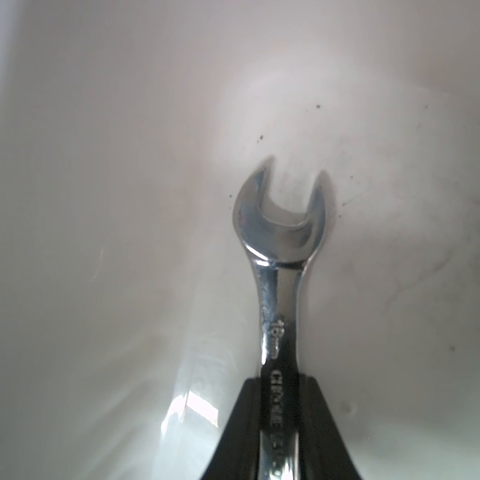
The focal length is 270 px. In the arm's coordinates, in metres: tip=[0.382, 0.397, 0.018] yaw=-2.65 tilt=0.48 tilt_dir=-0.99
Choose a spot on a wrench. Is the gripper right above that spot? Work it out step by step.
Wrench: pixel (281, 257)
Where the gripper would land: (275, 392)
Gap right in the image ~ 0.001 m
Gap up in the image ~ 0.045 m
Image right, in the arm's axes = (cos(yaw), sin(yaw)) = (cos(-2.65), sin(-2.65)) = (-0.882, -0.472)
Image up, in the arm's axes = (-sin(yaw), cos(yaw)) = (0.472, -0.882)
Move = gap right * image right + gap up * image up = 0.001 * (-0.882, -0.472) + 0.045 * (0.472, -0.882) = (0.020, -0.040) m
New position = tip + move = (0.382, 0.397) + (0.020, -0.040) = (0.402, 0.357) m
Length of the move = sqrt(0.020**2 + (-0.040)**2) = 0.045 m
Lined up (within 0.02 m)? 0.045 >= 0.02, so no
